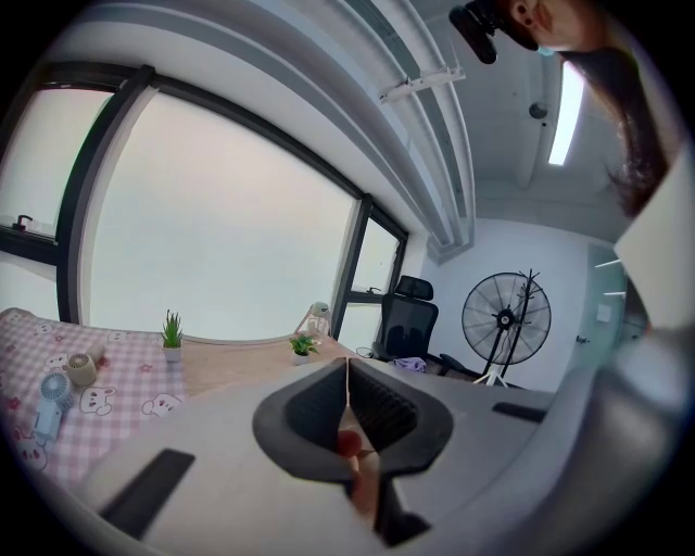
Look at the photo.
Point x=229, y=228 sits 716 millimetres from the camera.
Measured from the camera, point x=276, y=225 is 898 millimetres away.
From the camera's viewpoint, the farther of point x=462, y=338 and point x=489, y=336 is point x=462, y=338.
